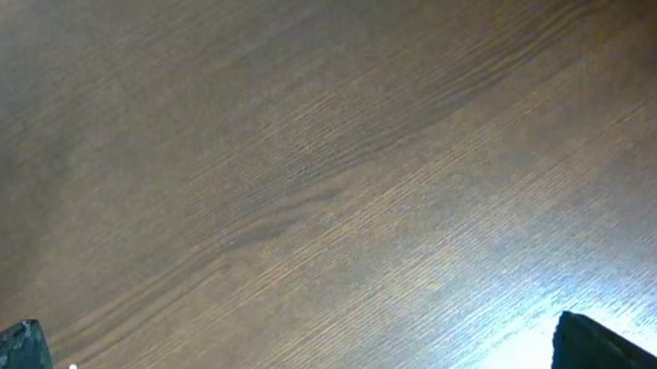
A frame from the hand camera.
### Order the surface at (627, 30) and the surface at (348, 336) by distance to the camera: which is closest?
the surface at (348, 336)

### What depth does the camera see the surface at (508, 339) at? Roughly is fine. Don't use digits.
thirty-six centimetres

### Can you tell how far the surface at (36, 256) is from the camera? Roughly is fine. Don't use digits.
thirty-four centimetres

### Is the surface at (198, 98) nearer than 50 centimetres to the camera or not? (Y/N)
Y

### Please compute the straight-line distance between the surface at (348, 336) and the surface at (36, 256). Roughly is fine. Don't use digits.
twenty-three centimetres

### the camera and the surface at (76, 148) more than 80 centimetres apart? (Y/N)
N

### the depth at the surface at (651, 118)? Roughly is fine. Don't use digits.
forty centimetres

